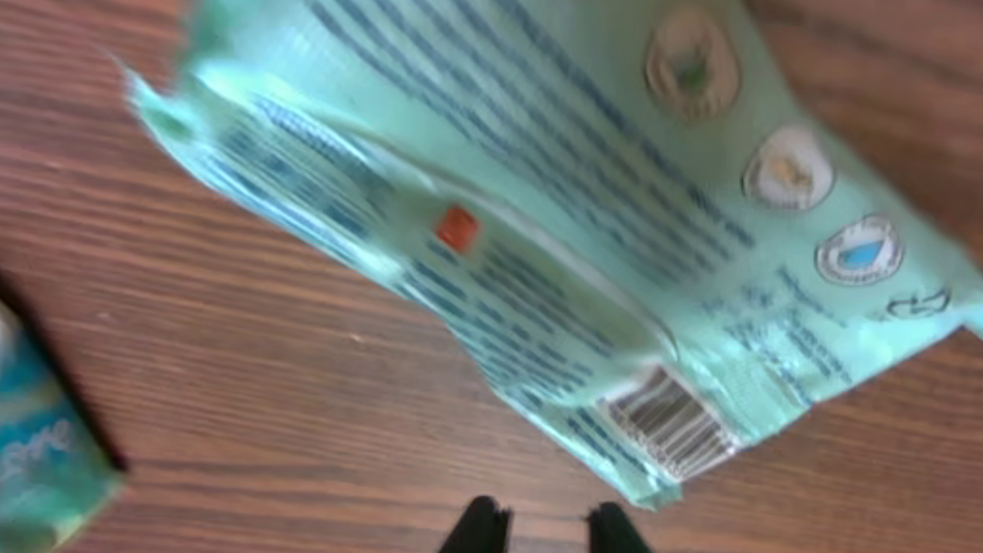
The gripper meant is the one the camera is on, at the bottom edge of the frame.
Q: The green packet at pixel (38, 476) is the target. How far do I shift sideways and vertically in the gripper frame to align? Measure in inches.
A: left 5, down 1
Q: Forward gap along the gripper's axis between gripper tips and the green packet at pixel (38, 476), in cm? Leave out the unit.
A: 4
